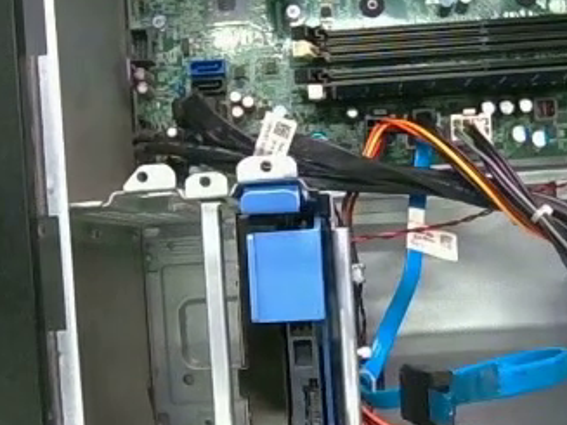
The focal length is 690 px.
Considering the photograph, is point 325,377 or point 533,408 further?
point 533,408

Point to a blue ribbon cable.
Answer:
(481, 377)

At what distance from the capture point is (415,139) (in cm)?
30.4

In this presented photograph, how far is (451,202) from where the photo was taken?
0.997 feet

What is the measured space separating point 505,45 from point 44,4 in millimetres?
218

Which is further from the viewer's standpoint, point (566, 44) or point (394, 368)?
point (394, 368)

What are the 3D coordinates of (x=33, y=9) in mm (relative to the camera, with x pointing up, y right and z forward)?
(56, -69, 198)

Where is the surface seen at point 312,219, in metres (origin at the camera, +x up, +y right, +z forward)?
(-0.002, 0.009, 0.212)

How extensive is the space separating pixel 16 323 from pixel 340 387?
95mm

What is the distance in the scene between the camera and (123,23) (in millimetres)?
340

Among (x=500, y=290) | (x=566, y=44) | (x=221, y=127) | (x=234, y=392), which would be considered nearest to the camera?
(x=234, y=392)

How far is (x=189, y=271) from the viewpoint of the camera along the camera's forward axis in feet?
1.165

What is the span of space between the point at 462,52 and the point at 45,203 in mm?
217

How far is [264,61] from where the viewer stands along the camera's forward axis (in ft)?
1.134

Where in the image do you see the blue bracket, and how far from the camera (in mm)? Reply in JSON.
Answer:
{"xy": [285, 273], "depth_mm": 199}

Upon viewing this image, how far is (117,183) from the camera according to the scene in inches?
11.76

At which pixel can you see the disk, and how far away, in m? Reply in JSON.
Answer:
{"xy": [311, 411], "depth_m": 0.202}

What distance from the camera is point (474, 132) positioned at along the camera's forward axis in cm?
30.3

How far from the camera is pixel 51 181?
0.643 feet

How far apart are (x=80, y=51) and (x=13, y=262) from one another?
10.5cm
